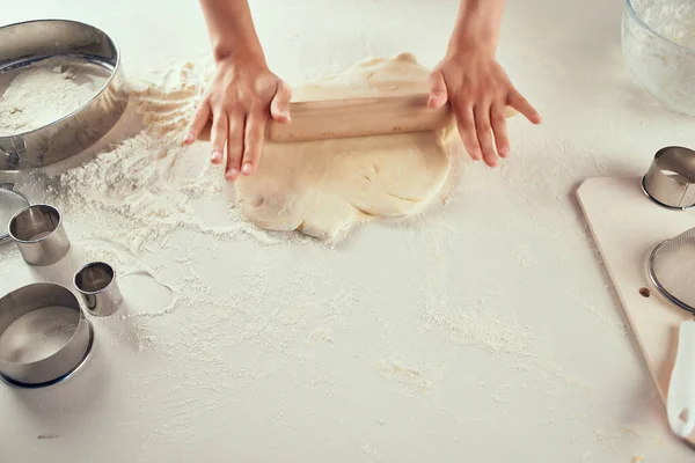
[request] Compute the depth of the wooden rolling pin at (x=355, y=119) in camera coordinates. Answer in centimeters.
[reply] 137.5 cm.
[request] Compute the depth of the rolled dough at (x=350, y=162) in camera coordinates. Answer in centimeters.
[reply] 137.8 cm.
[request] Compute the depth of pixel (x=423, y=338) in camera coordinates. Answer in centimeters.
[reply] 123.7 cm.
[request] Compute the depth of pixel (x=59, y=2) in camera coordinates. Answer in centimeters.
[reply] 174.8 cm.
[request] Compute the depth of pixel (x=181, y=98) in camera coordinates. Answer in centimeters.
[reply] 150.1 cm.
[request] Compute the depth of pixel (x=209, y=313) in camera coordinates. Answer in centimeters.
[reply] 125.9 cm.
